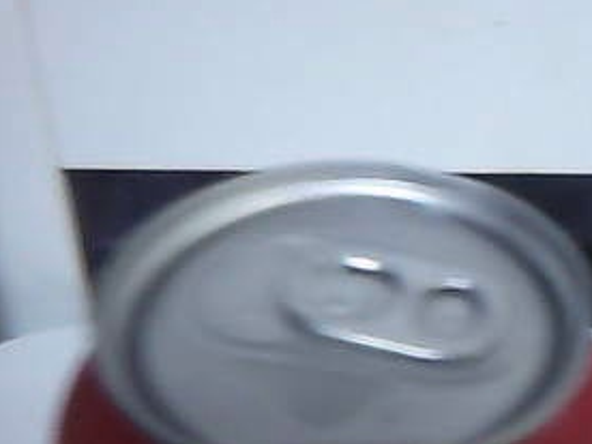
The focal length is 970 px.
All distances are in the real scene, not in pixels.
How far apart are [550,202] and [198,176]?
96 millimetres

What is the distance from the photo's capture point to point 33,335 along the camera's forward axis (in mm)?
283

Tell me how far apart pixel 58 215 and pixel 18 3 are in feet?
0.193

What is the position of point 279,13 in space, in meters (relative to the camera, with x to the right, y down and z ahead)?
(-0.004, -0.050, 0.240)

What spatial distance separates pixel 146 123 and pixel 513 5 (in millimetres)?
98

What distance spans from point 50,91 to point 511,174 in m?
0.120

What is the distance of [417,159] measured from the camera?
0.260 meters

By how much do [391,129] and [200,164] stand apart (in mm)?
51

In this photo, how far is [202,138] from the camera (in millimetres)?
261

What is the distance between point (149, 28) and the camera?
0.806 ft

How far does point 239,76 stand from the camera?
250mm

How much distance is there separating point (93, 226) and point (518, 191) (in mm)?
117

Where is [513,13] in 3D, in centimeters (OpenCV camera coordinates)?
(5.3, -5.1, 23.5)

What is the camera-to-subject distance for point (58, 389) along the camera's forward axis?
10.39 inches

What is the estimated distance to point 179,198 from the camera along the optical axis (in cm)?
27.2

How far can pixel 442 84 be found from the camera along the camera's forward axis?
0.247m

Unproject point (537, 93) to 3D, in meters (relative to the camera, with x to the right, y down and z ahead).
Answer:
(0.062, -0.033, 0.246)

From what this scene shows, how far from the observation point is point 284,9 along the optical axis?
9.45 inches
